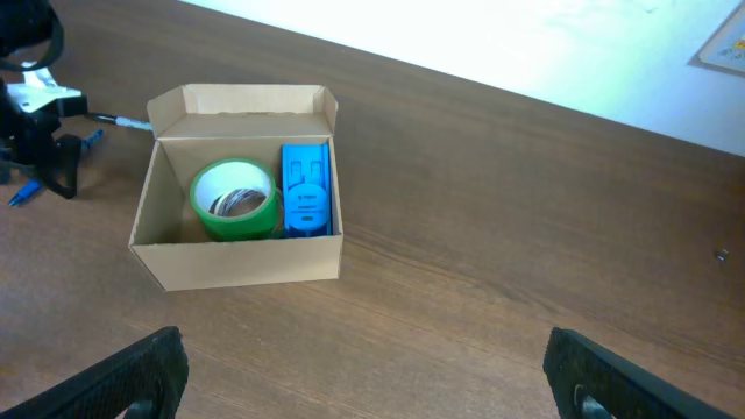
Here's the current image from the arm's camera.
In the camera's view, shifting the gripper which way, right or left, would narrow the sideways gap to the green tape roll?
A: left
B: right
A

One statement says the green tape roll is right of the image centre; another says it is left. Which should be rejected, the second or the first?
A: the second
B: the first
B

